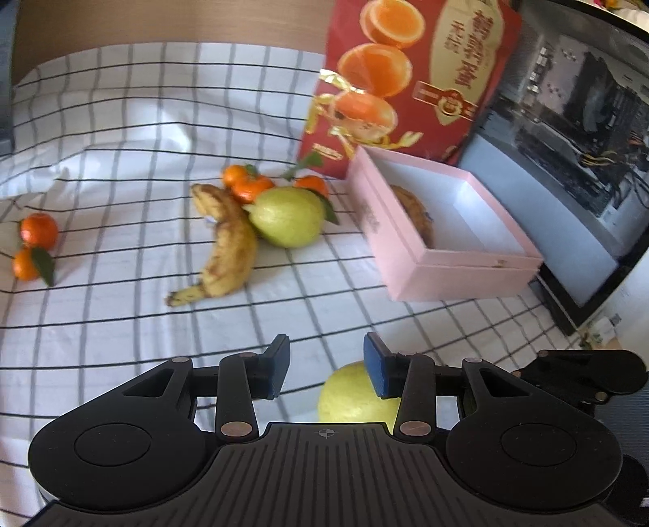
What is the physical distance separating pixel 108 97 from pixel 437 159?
455mm

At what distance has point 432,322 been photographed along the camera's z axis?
0.27m

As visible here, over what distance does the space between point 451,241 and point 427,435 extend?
14.14 inches

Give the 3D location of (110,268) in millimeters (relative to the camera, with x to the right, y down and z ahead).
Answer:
(-189, 1, 220)

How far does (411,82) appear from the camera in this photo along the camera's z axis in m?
0.32

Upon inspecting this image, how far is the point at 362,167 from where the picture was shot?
1.150ft

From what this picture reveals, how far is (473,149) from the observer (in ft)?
1.45

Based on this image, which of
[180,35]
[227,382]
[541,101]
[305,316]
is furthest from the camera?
[541,101]

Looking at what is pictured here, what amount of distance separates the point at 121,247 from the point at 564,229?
51.7 centimetres

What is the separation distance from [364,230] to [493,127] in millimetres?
359

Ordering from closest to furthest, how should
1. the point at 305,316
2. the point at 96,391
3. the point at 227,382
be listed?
the point at 227,382
the point at 96,391
the point at 305,316

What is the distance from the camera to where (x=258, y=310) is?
0.776 ft

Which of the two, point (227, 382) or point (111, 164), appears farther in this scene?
point (111, 164)

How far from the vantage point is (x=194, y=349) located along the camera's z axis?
19.7 cm

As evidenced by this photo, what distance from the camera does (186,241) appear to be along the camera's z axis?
26.7cm

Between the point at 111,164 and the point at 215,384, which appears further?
the point at 111,164

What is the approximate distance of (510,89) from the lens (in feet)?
1.33

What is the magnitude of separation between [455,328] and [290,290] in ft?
0.54

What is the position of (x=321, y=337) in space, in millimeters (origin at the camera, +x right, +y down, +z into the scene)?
(-3, 56, 234)

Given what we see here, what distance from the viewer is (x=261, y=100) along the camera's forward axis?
38.1cm

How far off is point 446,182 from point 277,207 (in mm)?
290

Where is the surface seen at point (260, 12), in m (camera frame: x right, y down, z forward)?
(-0.084, -0.330, 0.285)

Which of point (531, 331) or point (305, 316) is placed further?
point (531, 331)
